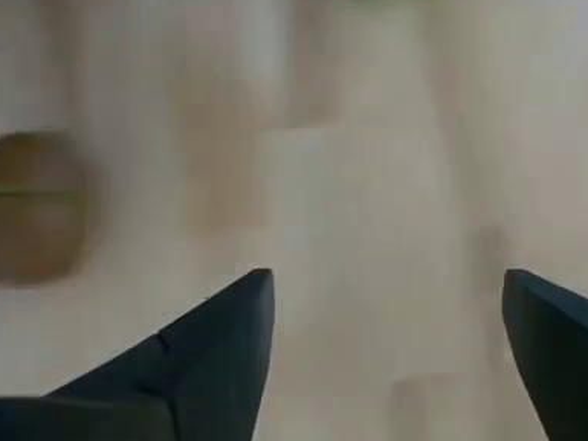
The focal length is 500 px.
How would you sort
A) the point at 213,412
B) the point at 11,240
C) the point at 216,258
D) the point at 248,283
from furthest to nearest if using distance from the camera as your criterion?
the point at 216,258 → the point at 11,240 → the point at 248,283 → the point at 213,412

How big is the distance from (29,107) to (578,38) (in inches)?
11.54

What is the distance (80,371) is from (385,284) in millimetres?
144

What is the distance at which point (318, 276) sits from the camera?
23.9 cm

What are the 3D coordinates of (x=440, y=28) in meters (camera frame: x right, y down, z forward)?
(0.081, -0.106, 0.262)

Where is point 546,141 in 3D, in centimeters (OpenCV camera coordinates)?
(13.3, -4.2, 24.6)

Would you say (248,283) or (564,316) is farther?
(248,283)

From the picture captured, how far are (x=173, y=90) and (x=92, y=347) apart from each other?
0.130m

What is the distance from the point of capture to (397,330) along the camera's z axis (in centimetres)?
23.2

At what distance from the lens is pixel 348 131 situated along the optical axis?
0.253 metres

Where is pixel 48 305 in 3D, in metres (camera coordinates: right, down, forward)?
(-0.111, 0.039, 0.244)

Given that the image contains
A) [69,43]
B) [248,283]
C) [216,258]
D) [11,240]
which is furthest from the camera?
[69,43]

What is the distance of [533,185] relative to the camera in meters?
0.242

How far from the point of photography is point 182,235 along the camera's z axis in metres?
0.247

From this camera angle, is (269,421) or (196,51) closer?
(269,421)

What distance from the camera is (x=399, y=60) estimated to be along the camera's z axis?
26.0 cm

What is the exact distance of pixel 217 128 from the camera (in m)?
0.257

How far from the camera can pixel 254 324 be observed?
88 mm

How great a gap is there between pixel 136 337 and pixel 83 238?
51 millimetres

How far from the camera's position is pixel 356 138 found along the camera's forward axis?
252 mm

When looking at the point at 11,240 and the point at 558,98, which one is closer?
the point at 11,240

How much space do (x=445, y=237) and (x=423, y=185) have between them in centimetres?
2.8

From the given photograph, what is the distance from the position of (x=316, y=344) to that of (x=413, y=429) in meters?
0.058
